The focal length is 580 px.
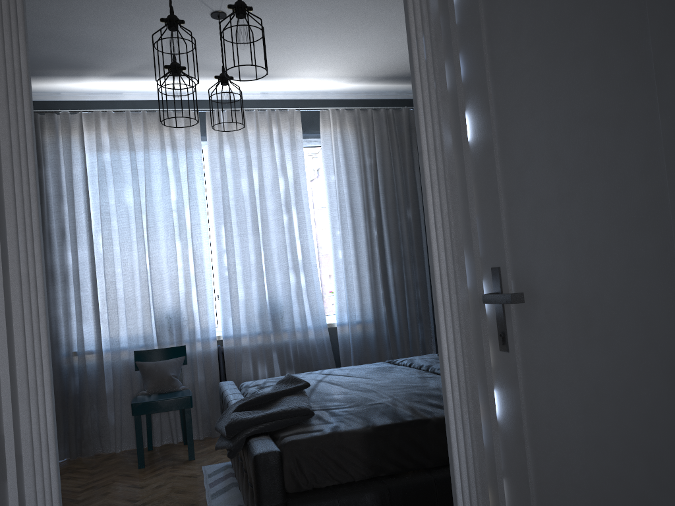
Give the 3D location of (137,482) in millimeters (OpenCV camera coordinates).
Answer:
(-1315, 1449, 3842)

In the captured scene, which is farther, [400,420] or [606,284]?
[400,420]

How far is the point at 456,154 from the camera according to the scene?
156 cm

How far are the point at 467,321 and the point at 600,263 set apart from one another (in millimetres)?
500

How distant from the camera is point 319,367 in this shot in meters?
5.14

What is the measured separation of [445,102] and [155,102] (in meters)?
4.16

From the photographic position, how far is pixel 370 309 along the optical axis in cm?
532

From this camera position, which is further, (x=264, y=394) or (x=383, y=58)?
(x=383, y=58)

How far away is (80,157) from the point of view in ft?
15.6

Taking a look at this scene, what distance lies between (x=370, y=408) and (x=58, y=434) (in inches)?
122

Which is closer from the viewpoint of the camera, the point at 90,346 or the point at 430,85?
the point at 430,85

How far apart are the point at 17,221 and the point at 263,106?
433 centimetres

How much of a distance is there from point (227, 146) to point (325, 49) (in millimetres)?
1213

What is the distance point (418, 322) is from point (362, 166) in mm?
1526

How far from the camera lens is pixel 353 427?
8.12 ft

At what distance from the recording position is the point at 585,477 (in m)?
1.20

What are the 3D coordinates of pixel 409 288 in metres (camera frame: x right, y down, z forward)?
(0.66, 0.24, 5.42)

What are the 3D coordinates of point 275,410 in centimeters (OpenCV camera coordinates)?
(-28, 66, 258)

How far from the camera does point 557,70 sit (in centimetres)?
118

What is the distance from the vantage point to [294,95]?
5471 millimetres

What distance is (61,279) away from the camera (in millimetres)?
4661

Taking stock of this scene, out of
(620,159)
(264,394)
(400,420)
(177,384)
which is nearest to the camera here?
(620,159)

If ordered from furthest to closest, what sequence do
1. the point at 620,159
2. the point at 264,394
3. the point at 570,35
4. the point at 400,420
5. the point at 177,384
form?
the point at 177,384 → the point at 264,394 → the point at 400,420 → the point at 570,35 → the point at 620,159
